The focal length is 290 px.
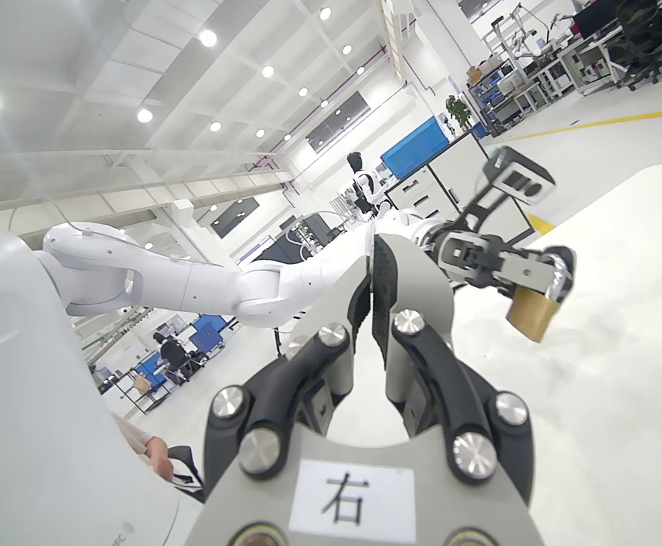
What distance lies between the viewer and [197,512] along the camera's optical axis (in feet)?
1.141

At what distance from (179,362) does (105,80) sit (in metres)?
4.043

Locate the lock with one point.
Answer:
[532, 313]

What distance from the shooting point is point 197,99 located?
451.7 centimetres

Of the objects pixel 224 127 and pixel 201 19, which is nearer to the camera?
pixel 201 19

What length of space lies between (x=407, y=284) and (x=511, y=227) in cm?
204.0

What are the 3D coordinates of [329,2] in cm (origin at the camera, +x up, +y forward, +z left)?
(425.7, 420.9, 3.2)

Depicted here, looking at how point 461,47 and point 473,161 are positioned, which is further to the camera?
point 461,47

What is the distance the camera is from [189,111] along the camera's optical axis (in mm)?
4648

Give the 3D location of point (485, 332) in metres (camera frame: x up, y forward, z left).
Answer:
(-0.097, 0.469, -0.259)

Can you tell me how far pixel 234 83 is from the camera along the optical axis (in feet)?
15.372

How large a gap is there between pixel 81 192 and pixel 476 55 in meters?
6.451

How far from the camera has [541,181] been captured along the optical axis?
0.267 meters

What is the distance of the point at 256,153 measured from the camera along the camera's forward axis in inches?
252.03

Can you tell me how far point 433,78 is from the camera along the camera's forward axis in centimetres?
544.7

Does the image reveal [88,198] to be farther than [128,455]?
Yes

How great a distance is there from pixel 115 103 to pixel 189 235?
2.440 metres

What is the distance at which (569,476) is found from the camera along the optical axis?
0.768 feet
